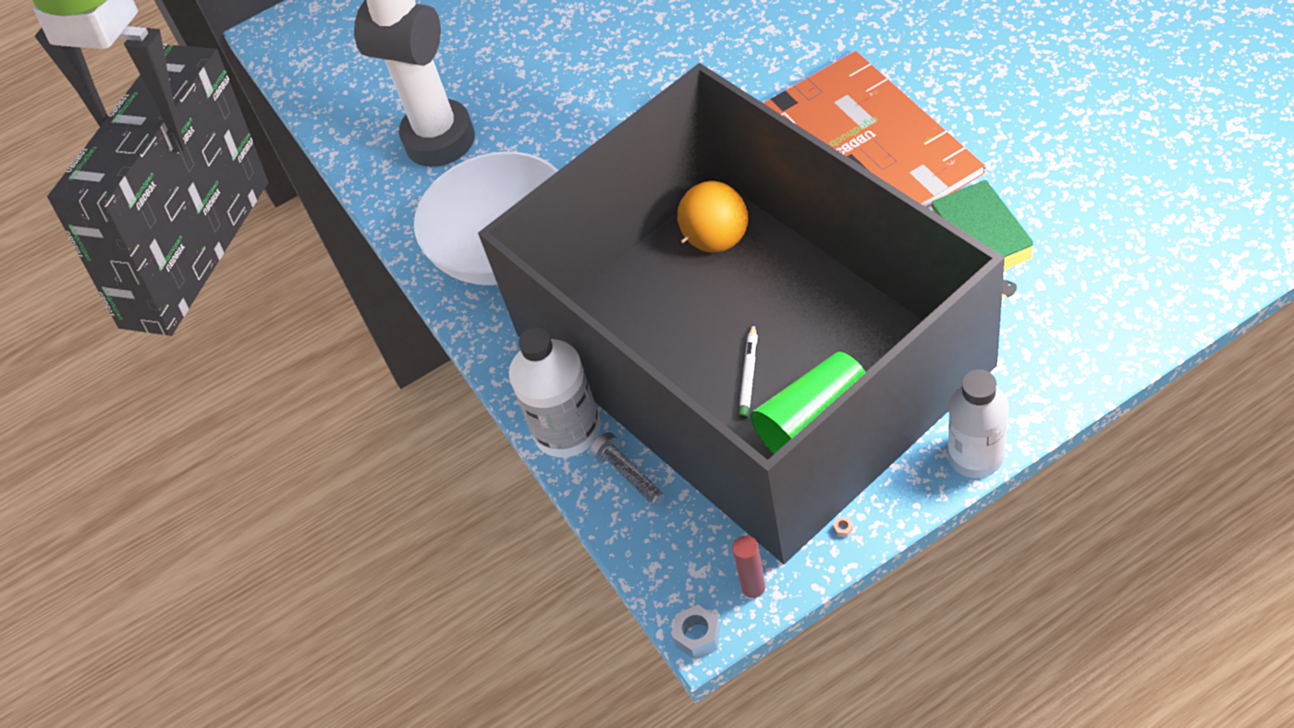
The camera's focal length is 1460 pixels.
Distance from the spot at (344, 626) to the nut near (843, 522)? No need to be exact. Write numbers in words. one hundred twenty-two centimetres
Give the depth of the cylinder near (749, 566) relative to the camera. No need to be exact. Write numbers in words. one hundred twenty-eight centimetres
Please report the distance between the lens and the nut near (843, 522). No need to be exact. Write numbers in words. one hundred thirty-six centimetres
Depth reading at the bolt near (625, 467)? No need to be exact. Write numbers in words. one hundred forty-one centimetres
